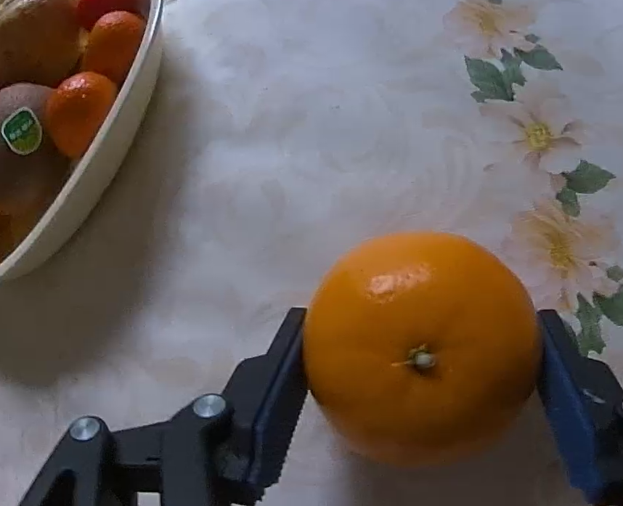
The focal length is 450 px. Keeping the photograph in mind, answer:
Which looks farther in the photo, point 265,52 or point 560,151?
point 265,52

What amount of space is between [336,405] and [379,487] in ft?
0.159

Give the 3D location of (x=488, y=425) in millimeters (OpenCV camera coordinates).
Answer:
(36, 39, 87)

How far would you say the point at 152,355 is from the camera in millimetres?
160

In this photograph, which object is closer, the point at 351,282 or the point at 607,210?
the point at 351,282

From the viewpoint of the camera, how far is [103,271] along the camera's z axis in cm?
17.9

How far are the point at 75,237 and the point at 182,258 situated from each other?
68 mm

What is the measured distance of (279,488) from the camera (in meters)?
0.133

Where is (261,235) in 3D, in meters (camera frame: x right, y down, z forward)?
(-0.018, -0.006, 0.159)

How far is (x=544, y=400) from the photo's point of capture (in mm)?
92

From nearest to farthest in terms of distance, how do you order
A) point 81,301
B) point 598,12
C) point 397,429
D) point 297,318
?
point 397,429
point 297,318
point 598,12
point 81,301

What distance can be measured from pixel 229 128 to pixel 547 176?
4.88 inches

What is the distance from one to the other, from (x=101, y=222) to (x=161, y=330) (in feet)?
0.202

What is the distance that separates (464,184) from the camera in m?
0.140

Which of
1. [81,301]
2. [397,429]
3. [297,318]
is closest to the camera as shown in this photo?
[397,429]

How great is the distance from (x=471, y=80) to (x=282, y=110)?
7.5cm

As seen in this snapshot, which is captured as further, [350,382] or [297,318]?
[297,318]

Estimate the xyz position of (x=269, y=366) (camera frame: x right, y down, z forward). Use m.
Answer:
(-0.010, 0.025, 0.097)

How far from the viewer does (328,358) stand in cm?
9.7

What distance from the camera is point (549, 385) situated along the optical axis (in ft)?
0.292

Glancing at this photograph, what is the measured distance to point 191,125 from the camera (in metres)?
0.185

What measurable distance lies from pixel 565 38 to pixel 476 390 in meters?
0.143

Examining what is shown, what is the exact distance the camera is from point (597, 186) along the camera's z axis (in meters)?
0.123
